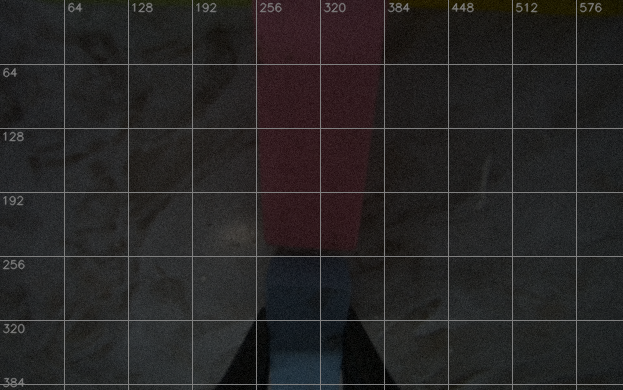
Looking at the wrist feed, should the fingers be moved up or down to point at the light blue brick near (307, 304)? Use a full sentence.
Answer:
Per the wrist feed, pointing the jaws at the light blue brick near (307, 304) needs a move up.
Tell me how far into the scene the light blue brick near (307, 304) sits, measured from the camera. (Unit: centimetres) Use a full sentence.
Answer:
The range from the camera to the light blue brick near (307, 304) is 7.4 cm.
